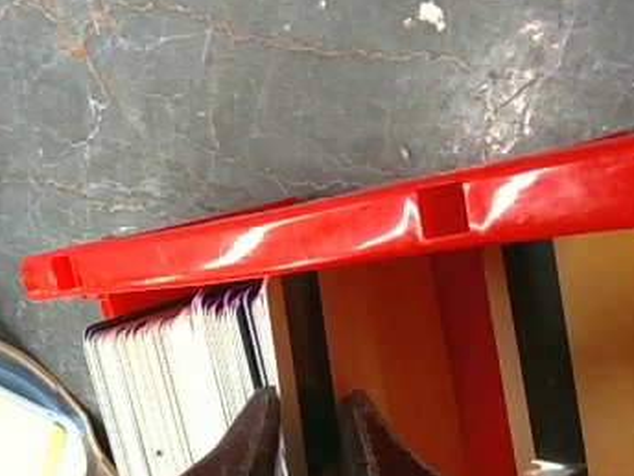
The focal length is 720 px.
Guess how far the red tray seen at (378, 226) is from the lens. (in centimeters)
10.5
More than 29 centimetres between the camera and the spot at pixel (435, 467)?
No.
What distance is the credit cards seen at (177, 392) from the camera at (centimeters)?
17.3
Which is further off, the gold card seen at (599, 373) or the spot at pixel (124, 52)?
spot at pixel (124, 52)
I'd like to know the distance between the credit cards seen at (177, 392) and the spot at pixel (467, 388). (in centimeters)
7.3
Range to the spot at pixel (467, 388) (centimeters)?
18.3
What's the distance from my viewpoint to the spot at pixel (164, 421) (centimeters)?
17.8
